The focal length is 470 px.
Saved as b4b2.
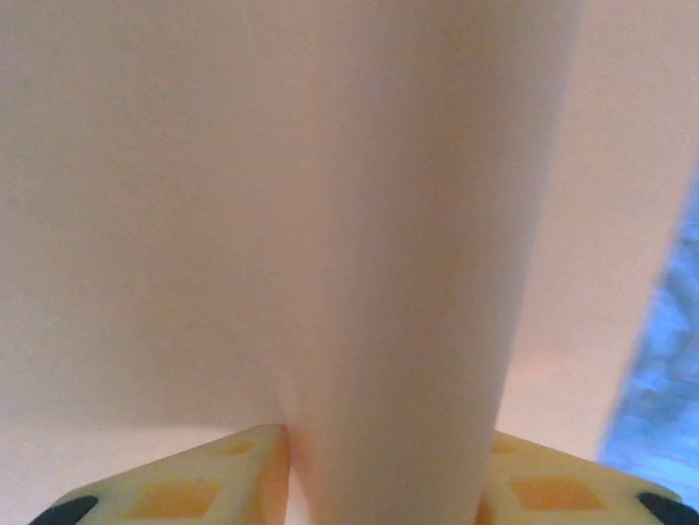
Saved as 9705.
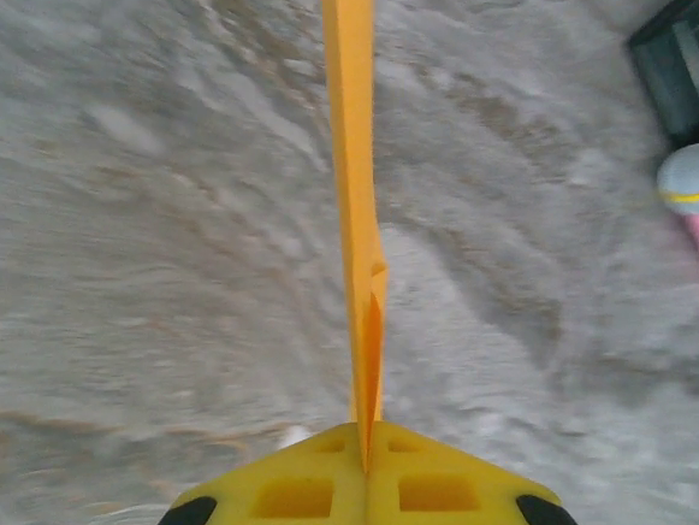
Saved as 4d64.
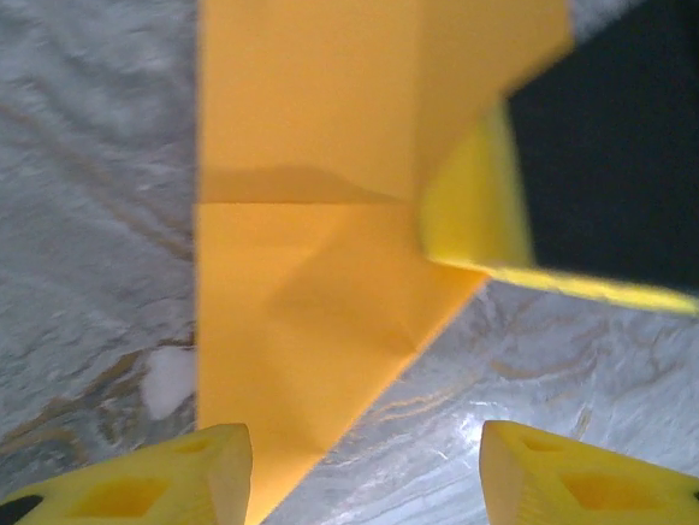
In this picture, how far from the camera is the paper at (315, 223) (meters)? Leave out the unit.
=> 0.137
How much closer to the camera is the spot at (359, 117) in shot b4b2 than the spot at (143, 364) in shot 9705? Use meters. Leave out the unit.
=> 0.153
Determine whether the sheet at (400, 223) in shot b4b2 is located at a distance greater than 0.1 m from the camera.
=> no
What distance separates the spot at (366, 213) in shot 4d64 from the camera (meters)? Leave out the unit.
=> 0.141
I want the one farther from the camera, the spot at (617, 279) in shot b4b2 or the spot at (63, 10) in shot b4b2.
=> spot at (617, 279) in shot b4b2
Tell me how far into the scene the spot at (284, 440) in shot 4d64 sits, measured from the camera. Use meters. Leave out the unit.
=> 0.127
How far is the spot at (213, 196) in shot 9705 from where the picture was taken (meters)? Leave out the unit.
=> 0.237
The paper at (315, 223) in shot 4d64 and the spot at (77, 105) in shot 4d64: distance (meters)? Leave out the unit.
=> 0.071
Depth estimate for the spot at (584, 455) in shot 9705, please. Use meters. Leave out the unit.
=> 0.344
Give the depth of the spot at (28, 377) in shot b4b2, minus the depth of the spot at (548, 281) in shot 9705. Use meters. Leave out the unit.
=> -0.243
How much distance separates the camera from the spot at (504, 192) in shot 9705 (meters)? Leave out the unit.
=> 0.318
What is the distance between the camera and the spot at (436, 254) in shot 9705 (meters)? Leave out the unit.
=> 0.292
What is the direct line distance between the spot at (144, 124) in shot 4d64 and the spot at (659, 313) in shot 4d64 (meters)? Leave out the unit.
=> 0.215
